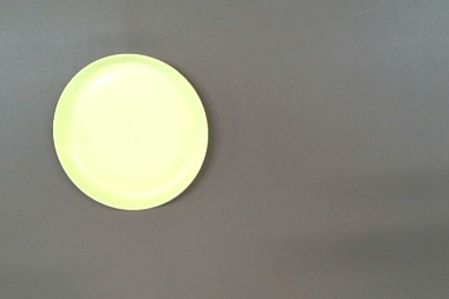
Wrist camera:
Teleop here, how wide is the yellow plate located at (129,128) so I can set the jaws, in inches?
Roughly 7.3 in.
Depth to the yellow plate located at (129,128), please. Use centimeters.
Roughly 54.5 cm.
